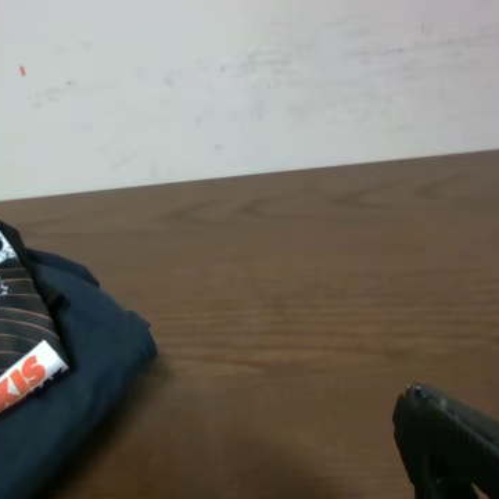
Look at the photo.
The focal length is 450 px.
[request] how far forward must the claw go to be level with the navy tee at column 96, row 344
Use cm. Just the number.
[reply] 13.4
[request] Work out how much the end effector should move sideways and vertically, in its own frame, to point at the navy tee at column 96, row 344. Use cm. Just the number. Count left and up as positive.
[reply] [+4.9, -8.7]
